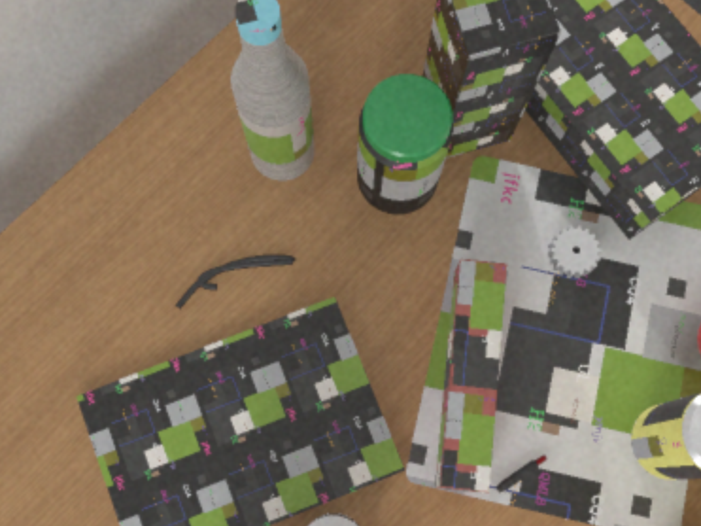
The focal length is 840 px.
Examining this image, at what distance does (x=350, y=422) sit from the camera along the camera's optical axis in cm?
71.8

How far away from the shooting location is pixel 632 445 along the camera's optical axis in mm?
718

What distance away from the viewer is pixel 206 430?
0.716 meters

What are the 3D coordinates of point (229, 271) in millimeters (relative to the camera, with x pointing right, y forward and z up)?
(-109, 764, -8)

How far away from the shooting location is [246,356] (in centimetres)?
73.3

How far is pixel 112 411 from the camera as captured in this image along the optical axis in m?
0.720

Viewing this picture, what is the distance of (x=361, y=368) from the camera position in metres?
0.731

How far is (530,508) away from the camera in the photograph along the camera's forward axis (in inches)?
27.92

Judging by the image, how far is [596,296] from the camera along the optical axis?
0.759 meters

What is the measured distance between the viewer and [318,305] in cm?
74.6
